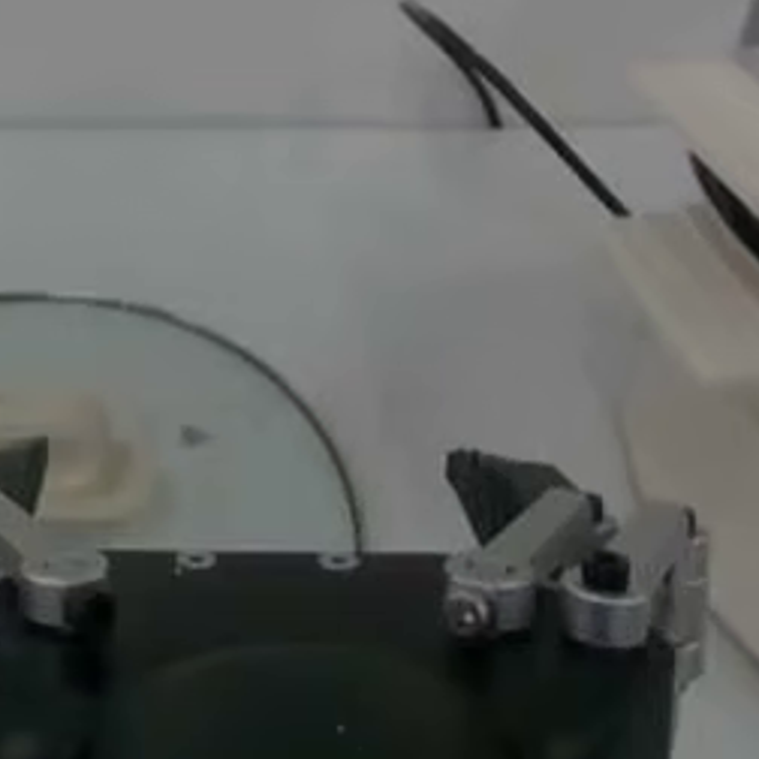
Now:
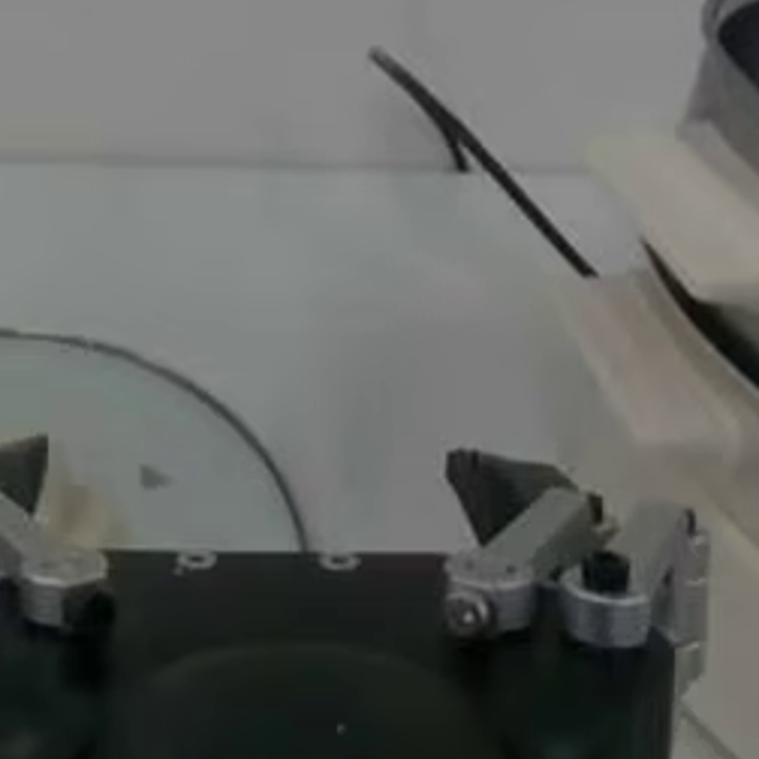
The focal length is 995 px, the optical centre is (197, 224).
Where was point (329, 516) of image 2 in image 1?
[375, 471]
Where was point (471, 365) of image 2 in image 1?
[514, 318]
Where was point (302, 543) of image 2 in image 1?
[349, 498]
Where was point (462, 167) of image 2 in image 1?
[496, 122]
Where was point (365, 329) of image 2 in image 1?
[404, 285]
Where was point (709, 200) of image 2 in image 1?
out of view
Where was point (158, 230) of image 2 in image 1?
[189, 192]
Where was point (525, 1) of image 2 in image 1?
out of view
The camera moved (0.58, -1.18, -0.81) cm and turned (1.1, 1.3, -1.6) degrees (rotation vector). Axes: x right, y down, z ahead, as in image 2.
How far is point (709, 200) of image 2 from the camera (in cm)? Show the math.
In image 1: out of view, so can't triangulate
Depth ≈ 28.2 cm
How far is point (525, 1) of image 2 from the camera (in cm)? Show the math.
In image 1: out of view, so can't triangulate
Depth ≈ 61.7 cm
